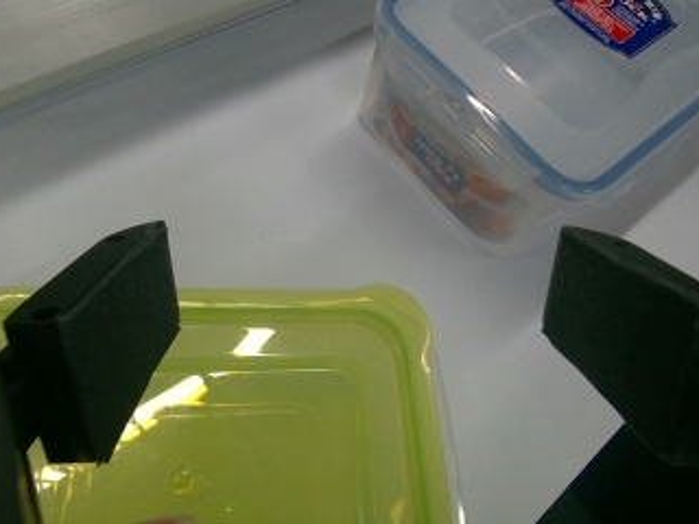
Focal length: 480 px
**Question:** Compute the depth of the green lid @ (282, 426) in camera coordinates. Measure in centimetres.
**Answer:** 18.2 cm

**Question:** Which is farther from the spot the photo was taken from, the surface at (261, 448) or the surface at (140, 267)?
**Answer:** The surface at (261, 448)

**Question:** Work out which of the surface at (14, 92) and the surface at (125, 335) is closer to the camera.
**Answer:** The surface at (125, 335)

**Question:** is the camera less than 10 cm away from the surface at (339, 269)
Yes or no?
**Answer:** No

